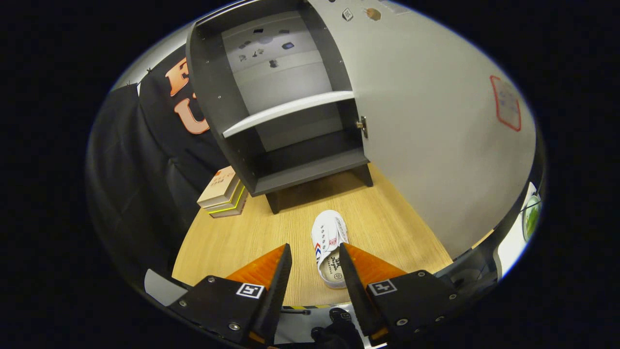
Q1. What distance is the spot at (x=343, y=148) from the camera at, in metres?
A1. 0.474 meters

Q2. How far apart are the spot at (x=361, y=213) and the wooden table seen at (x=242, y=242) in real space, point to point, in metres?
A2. 0.349 meters

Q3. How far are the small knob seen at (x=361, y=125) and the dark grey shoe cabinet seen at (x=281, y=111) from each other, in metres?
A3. 0.177 meters

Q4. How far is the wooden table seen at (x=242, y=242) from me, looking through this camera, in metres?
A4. 0.398 meters

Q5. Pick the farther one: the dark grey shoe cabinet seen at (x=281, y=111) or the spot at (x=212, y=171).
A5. the spot at (x=212, y=171)

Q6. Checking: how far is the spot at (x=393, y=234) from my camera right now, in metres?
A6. 0.307 meters

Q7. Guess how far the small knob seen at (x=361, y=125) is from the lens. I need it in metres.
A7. 0.326 meters

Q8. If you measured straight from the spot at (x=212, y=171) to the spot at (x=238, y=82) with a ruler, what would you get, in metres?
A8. 0.584 meters

